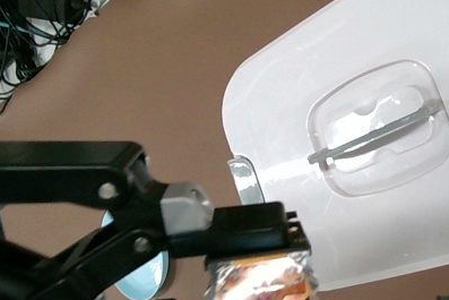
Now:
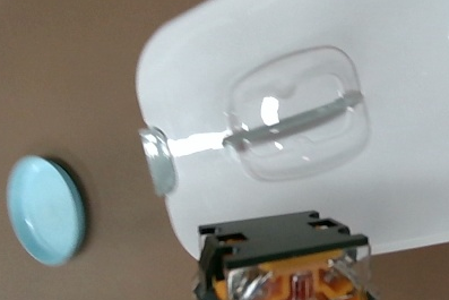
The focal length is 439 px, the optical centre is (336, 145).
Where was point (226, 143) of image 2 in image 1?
[311, 162]
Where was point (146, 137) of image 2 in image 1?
[234, 166]
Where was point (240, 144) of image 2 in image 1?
[324, 163]
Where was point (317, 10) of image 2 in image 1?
[390, 28]
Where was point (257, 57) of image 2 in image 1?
[335, 78]
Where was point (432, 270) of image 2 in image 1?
out of view
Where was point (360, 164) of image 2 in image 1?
[446, 170]
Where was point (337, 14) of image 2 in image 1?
[410, 29]
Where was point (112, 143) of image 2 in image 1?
[191, 180]
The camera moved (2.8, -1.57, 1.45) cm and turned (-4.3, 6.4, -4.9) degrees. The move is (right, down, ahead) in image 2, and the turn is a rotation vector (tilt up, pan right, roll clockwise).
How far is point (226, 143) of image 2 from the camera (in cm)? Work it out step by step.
Same point in image 1: (311, 162)
Lens distortion: small
Without the rotation = (311, 162) rotated by (4.3, -6.4, 4.9) degrees = (261, 125)
Parallax in x = 261 - 226 = 35 px
Pixels from centre = 261 - 336 = -75 px
Depth = (focal length × move right - pixels from centre × move ahead) / parallax = (439 × 2.8 - (-75) × 1.45) / 35 = (1229.2 - (-108.75)) / 35 = 1337.95 / 35 = 38.2 cm
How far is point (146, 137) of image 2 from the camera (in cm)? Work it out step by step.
Same point in image 1: (234, 166)
Lens distortion: small
Without the rotation = (234, 166) rotated by (4.3, -6.4, 4.9) degrees = (181, 122)
Parallax in x = 181 - 146 = 35 px
Pixels from centre = 181 - 336 = -155 px
Depth = (focal length × move right - pixels from centre × move ahead) / parallax = (439 × 2.8 - (-155) × 1.45) / 35 = (1229.2 - (-224.75)) / 35 = 1453.95 / 35 = 41.5 cm
